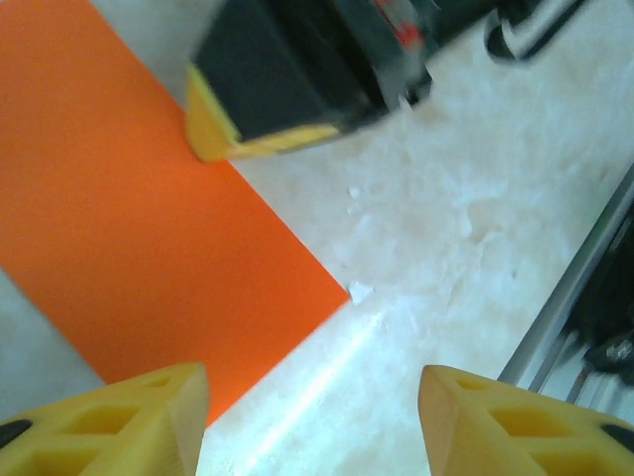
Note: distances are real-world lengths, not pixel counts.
Going straight from the point at (430, 416) to the point at (493, 118) covers 259mm.
Going straight from the point at (16, 217) to the point at (205, 455) covers 129mm.
In terms of distance to the camera, between the point at (430, 416) and the point at (16, 217) the larger belongs to the point at (16, 217).
Depth-wise, the point at (399, 186) exceeds the point at (130, 196) by 62mm.
Measured from the camera, the closer of the point at (493, 118) and the point at (395, 305) is the point at (395, 305).
From the point at (399, 186) to the point at (395, 305) it is 72mm.
The camera sees the point at (205, 455) at a depth of 171mm.
